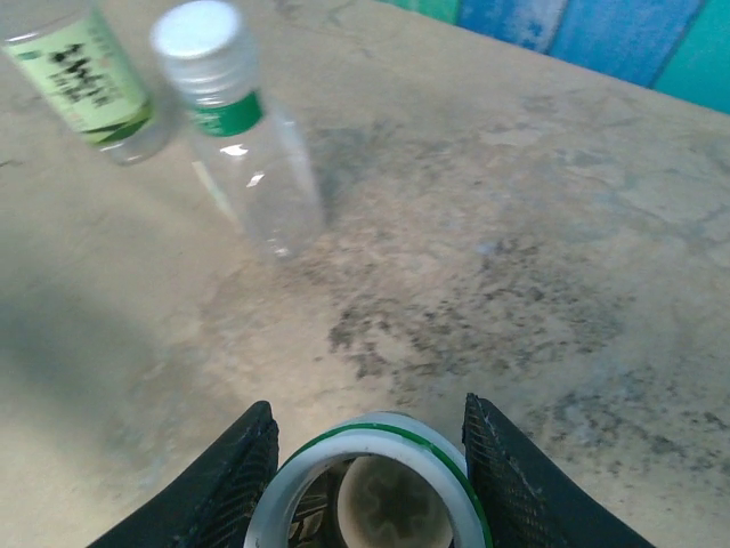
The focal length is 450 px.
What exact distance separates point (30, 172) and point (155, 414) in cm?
24.9

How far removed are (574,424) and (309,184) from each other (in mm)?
215

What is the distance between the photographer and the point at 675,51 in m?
0.36

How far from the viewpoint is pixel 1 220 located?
13.81 inches

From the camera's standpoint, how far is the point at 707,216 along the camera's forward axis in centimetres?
31.9

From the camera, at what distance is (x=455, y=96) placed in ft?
1.26

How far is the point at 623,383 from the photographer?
0.27 m

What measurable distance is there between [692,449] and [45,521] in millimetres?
371

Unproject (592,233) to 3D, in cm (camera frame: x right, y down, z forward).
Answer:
(16.2, -2.7, 31.7)

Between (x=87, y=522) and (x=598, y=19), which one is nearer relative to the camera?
(x=87, y=522)

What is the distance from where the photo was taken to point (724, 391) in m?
0.26

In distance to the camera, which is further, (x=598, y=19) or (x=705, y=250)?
(x=598, y=19)

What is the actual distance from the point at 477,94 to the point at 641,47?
0.463 ft

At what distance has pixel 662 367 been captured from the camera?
10.73 inches

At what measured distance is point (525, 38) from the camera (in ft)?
1.38

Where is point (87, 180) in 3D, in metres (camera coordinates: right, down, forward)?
(-0.229, -0.074, 0.365)

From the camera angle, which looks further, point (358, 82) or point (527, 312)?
point (358, 82)
